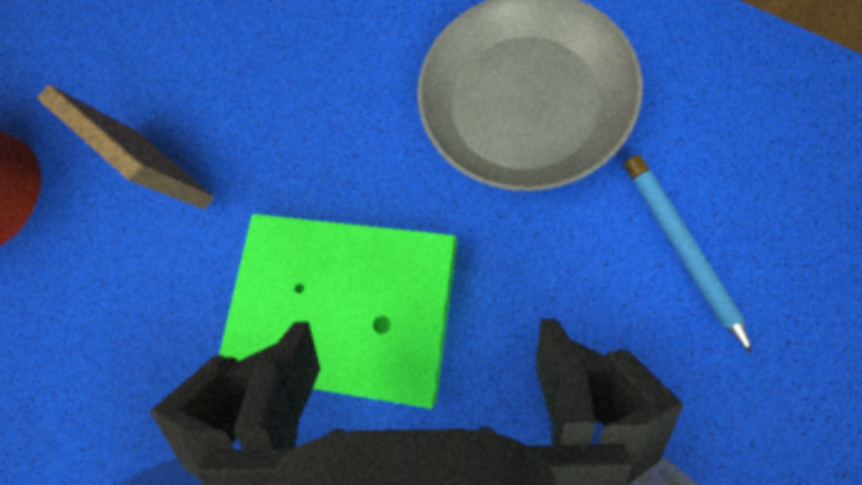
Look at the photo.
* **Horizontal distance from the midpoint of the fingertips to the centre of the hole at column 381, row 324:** 2.9 cm
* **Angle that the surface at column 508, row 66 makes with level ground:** 0 degrees
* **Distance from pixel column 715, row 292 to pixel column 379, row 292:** 15.5 cm
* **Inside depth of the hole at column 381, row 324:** 0.7 cm
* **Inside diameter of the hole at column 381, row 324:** 0.9 cm
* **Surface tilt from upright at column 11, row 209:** 8 degrees
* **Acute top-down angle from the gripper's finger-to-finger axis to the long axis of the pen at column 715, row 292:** 66 degrees
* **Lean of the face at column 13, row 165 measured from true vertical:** 8 degrees
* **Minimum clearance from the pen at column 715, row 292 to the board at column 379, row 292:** 9.3 cm
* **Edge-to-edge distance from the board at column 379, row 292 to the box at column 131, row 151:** 3.6 cm
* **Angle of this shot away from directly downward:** 15 degrees
